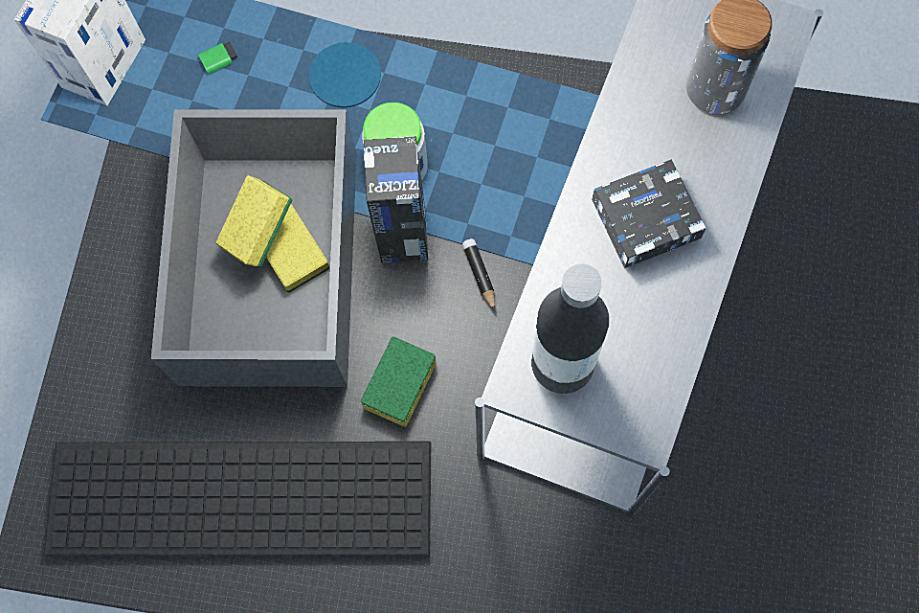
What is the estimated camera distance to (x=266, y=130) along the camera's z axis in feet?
4.600

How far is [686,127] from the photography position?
3.899 feet

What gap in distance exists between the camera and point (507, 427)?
4.470ft

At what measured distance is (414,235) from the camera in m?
1.358

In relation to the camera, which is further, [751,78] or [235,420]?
[235,420]

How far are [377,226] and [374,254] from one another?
122 millimetres

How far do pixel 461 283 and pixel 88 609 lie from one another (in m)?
0.923

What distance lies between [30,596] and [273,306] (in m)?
0.828

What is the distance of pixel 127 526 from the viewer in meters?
1.332

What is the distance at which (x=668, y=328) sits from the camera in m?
1.124

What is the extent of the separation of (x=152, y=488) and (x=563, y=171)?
619 millimetres

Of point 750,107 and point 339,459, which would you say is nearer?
point 750,107

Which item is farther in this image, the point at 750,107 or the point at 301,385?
the point at 301,385

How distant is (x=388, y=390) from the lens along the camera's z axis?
1357 mm

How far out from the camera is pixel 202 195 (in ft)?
4.815

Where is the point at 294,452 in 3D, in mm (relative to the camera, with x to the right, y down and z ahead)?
(-189, 167, 1354)

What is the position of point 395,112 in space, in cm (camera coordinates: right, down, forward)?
(-7.4, -22.6, 138.0)
